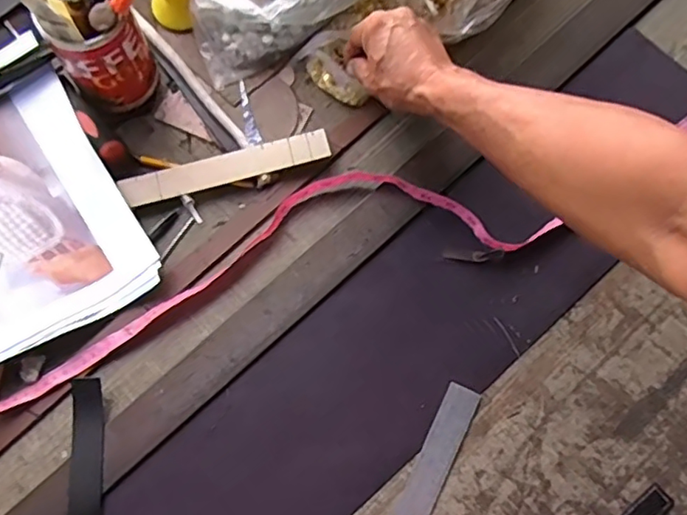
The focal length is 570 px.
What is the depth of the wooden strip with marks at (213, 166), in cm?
55.0
